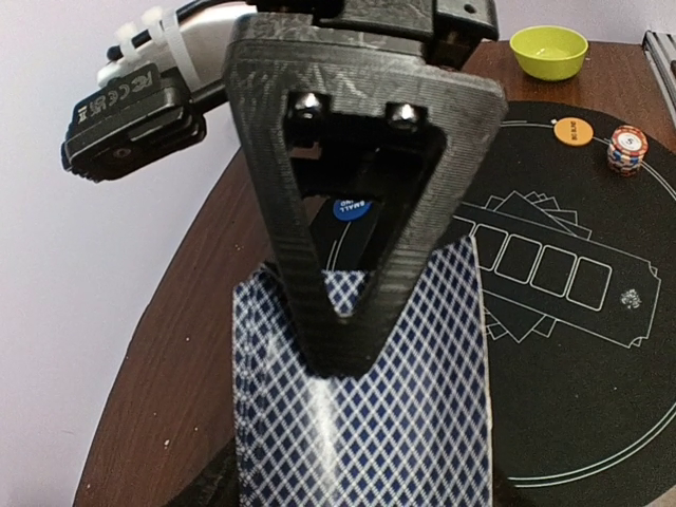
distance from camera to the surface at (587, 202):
297 millimeters
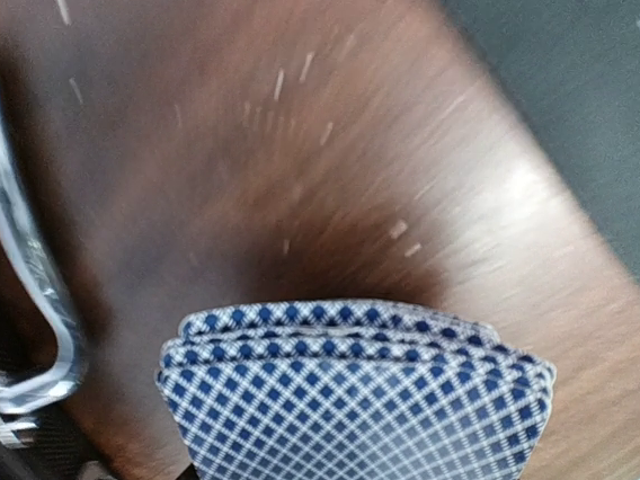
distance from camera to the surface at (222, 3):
65 millimeters
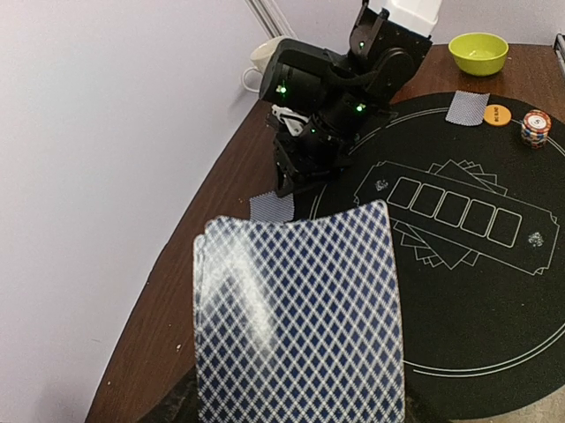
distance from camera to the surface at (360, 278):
77 millimeters
